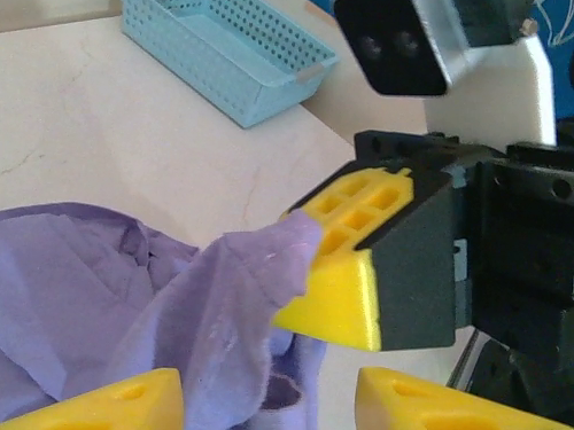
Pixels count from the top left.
[request] Is the spot at (330,383) at less than 200 millimetres from the camera? (Y/N)
[reply] N
[request] Find the depth of the spot at (62,149).
[reply] ~492 millimetres
[request] From the spot at (571,110), how far is the spot at (208,124)?
[reply] ~468 millimetres
[request] What's the distance from my viewpoint to the spot at (208,124)?
[reply] ~620 millimetres
